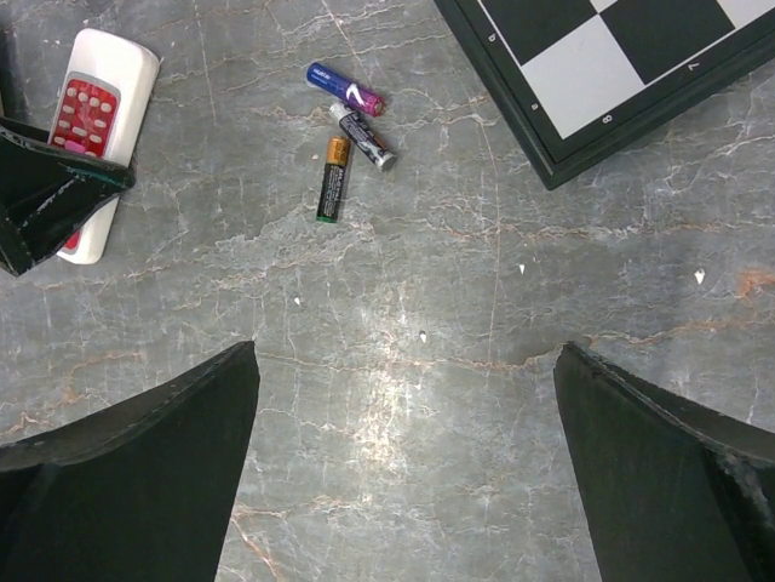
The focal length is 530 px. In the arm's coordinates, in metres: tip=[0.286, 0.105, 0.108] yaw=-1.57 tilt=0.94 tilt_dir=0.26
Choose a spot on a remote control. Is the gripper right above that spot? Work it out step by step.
Remote control: at (113, 67)
Spot straight below the gripper: (480, 329)
Offset right in the picture ≈ -0.208 m
Offset up in the picture ≈ 0.146 m
Picture right, in the arm's axes = (cos(yaw), sin(yaw)) = (cos(-1.57), sin(-1.57)) = (0.001, -1.000)
Picture up, in the arm's axes = (-sin(yaw), cos(yaw)) = (1.000, 0.001)
Move = offset right · picture right + offset up · picture up = -0.208 · (0.001, -1.000) + 0.146 · (1.000, 0.001) = (0.146, 0.208) m
Goal = tip + move = (0.286, 0.105) + (0.146, 0.208) = (0.432, 0.313) m
Distance to move = √(0.146² + 0.208²) = 0.254 m
Lined up (within 0.02 m)? 0.254 ≥ 0.02, so no
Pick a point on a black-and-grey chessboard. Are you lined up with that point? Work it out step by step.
Black-and-grey chessboard: at (593, 67)
Spot straight below the gripper: (480, 329)
Offset right in the picture ≈ 0.051 m
Offset up in the picture ≈ 0.106 m
Picture right, in the arm's axes = (cos(yaw), sin(yaw)) = (cos(-1.57), sin(-1.57)) = (0.001, -1.000)
Picture up, in the arm's axes = (-sin(yaw), cos(yaw)) = (1.000, 0.001)
Move = offset right · picture right + offset up · picture up = 0.051 · (0.001, -1.000) + 0.106 · (1.000, 0.001) = (0.106, -0.051) m
Goal = tip + move = (0.286, 0.105) + (0.106, -0.051) = (0.392, 0.054) m
Distance to move = √(0.106² + (-0.051)²) = 0.118 m
Lined up (within 0.02 m)? 0.118 ≥ 0.02, so no
